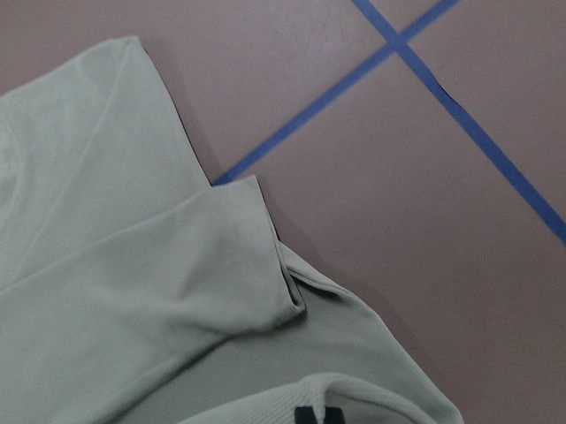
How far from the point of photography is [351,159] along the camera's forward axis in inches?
12.41

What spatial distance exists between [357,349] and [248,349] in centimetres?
8.4

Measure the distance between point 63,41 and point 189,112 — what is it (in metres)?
0.173

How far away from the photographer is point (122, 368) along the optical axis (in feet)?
1.127

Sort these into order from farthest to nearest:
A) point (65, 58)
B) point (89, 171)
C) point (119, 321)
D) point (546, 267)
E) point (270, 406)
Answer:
point (65, 58), point (89, 171), point (119, 321), point (546, 267), point (270, 406)

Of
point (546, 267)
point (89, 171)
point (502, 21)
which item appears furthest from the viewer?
point (89, 171)

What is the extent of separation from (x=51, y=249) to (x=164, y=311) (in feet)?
0.427

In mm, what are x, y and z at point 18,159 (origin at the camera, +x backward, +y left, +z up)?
(-406, 265, 51)

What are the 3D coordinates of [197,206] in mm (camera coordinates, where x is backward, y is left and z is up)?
(-334, 71, 4)

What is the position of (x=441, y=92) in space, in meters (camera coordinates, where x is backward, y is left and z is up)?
(-0.304, -0.117, 0.088)

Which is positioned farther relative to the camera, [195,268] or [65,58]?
[65,58]

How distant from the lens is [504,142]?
0.943 ft

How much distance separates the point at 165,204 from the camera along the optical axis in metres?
0.345

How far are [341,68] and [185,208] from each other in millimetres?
171

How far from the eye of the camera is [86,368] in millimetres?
353

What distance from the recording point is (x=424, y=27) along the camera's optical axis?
0.314m

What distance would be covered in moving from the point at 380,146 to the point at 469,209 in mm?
78

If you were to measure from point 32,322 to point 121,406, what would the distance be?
0.116m

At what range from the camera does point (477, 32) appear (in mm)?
303

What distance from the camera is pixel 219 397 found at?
31.7 cm

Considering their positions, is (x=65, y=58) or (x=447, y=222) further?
(x=65, y=58)

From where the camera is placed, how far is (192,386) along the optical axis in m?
0.324

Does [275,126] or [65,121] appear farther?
[65,121]
